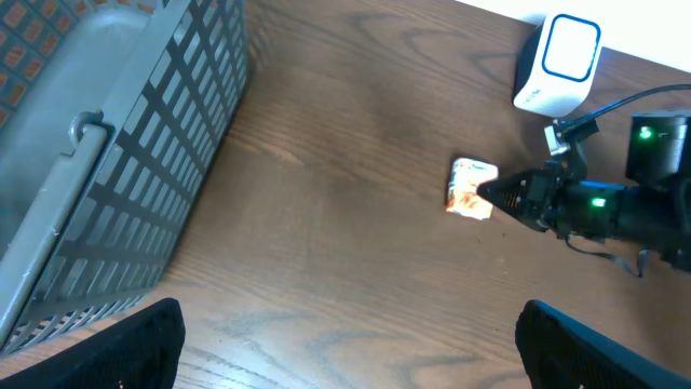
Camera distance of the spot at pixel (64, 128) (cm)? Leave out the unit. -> 44.5
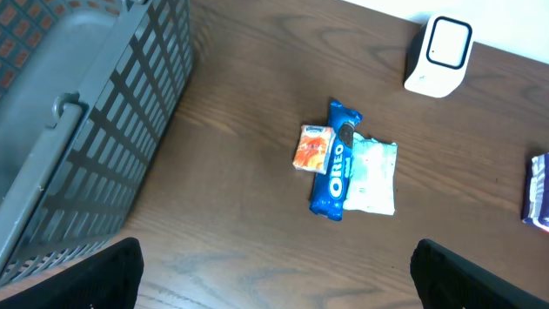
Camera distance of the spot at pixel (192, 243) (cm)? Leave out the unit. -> 42.4
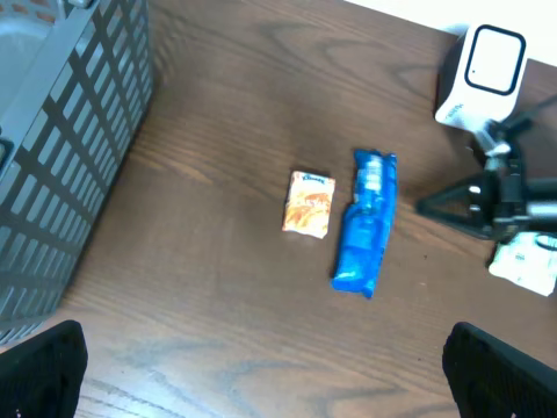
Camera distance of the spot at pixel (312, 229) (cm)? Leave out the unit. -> 44.4
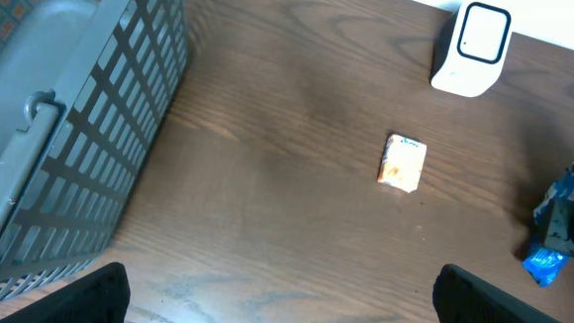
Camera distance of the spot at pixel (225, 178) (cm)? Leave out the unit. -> 46.0
